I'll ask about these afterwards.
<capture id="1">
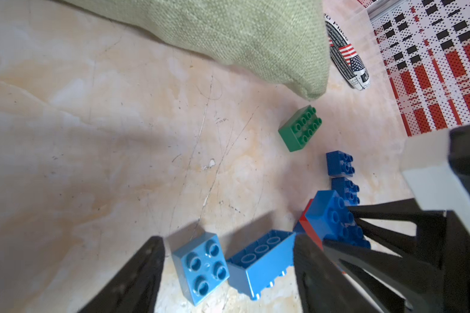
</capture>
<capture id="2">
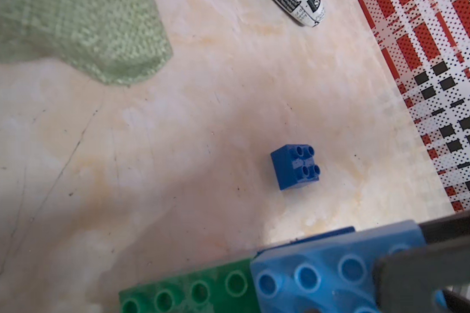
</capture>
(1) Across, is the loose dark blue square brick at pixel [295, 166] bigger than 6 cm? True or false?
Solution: false
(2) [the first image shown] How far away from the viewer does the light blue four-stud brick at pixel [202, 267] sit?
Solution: 14.1 cm from the camera.
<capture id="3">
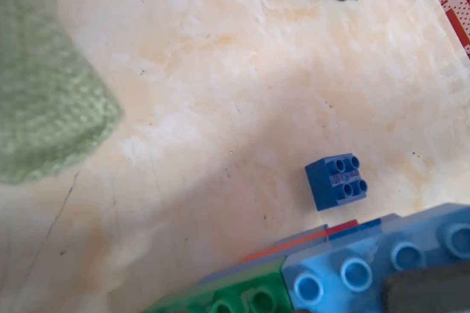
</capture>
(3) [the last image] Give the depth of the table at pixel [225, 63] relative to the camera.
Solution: The table at pixel [225, 63] sits about 19.9 cm away.
